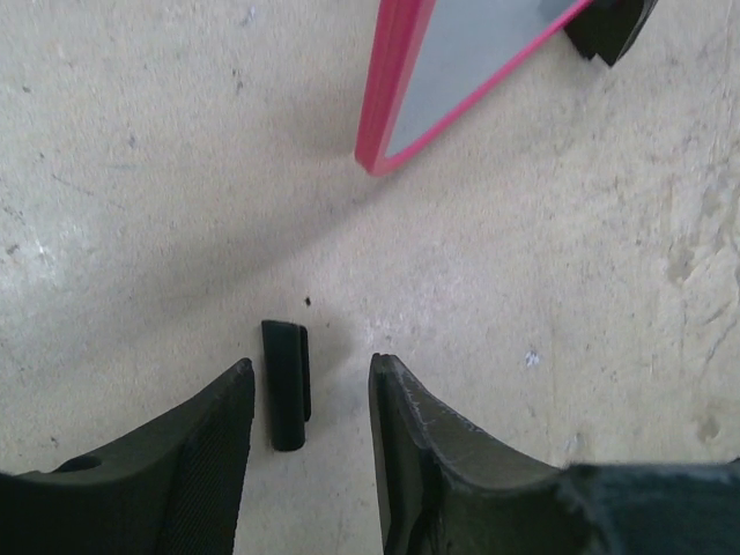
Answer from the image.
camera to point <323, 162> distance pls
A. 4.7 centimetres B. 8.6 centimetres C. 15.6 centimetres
C. 15.6 centimetres
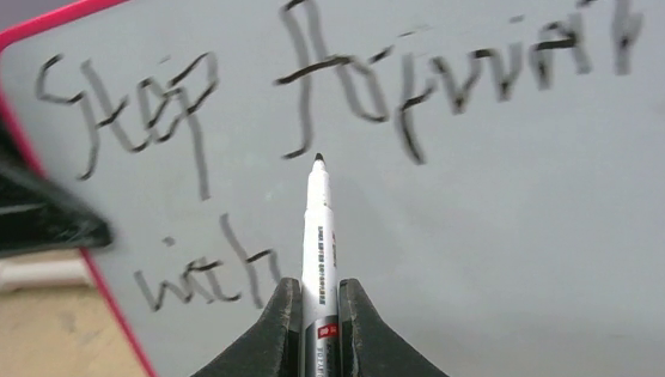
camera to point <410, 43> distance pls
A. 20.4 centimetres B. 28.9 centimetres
A. 20.4 centimetres
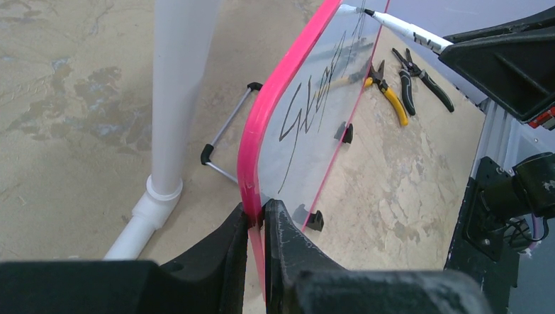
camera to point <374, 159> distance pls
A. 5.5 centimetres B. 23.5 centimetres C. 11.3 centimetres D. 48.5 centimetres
D. 48.5 centimetres
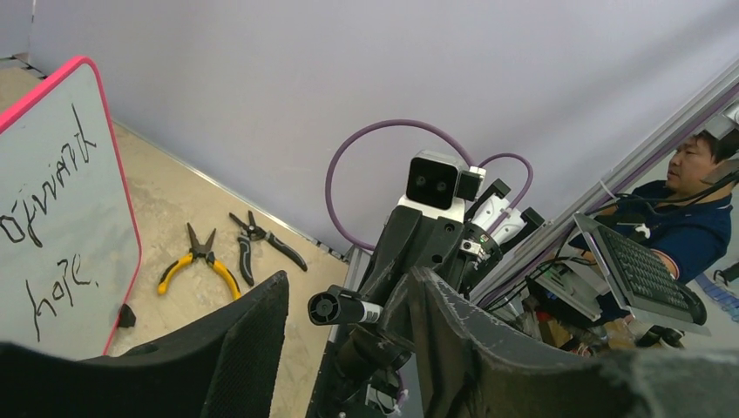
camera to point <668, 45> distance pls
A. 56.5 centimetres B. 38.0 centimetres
A. 56.5 centimetres
